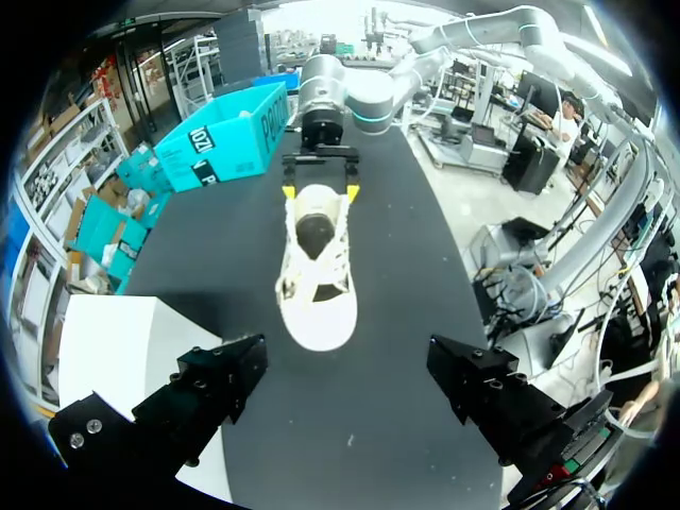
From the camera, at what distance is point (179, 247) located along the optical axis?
35.5 cm

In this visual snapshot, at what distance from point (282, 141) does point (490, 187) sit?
1943 millimetres

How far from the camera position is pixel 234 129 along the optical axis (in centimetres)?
36.7

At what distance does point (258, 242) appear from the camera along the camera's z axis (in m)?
0.363

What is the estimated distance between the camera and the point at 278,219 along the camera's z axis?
0.393m

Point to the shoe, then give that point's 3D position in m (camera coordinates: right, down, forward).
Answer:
[318, 266], at (-0.032, 0.006, 0.250)

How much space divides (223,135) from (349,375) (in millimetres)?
503

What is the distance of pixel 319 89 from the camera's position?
0.338 metres

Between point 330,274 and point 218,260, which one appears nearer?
point 330,274

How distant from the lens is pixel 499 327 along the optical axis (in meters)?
0.882

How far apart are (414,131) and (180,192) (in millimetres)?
2435

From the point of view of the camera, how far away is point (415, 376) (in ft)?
0.824

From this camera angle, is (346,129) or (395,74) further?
(346,129)

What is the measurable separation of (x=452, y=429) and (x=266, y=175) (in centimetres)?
59.0

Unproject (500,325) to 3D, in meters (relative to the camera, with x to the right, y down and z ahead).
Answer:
(0.759, 0.317, 0.884)

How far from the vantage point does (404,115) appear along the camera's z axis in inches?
50.29

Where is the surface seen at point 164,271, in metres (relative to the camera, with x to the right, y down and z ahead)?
(-0.347, 0.019, 0.323)
